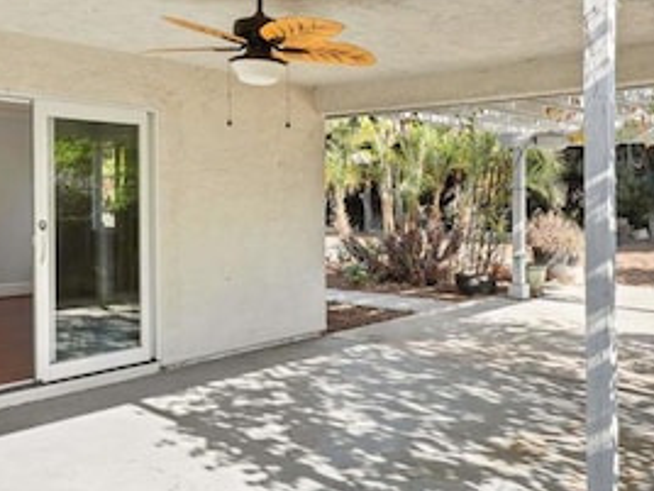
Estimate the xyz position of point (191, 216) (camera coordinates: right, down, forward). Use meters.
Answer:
(-1.30, -0.29, 6.78)

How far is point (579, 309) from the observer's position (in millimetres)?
9984

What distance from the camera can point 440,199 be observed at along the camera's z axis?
12957 mm

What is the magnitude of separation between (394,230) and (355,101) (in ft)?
16.8

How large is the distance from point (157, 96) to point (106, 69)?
54 centimetres

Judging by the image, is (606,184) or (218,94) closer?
(606,184)

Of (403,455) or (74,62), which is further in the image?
(74,62)

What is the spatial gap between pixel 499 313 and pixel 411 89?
3784 millimetres

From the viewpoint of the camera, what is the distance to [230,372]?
6.54 metres

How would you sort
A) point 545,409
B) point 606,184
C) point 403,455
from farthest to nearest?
point 545,409 > point 403,455 > point 606,184

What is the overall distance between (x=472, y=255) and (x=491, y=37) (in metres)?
7.48

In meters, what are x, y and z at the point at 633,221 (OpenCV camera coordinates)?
(9.18, -0.75, 20.67)

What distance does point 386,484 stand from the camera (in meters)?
4.08

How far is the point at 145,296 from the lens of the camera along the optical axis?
6527 millimetres

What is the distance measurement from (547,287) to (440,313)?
3.30 meters

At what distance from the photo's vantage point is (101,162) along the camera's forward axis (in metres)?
6.19

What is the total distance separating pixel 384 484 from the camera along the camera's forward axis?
4.08m

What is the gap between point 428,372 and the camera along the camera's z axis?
6573 mm

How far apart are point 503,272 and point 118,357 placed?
7.80 m

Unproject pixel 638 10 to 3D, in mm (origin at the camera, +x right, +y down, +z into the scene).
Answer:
(2040, -1535, 4436)

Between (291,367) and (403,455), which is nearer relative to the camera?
(403,455)

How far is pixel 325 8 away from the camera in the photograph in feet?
14.8

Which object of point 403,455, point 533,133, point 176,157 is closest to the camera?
point 403,455
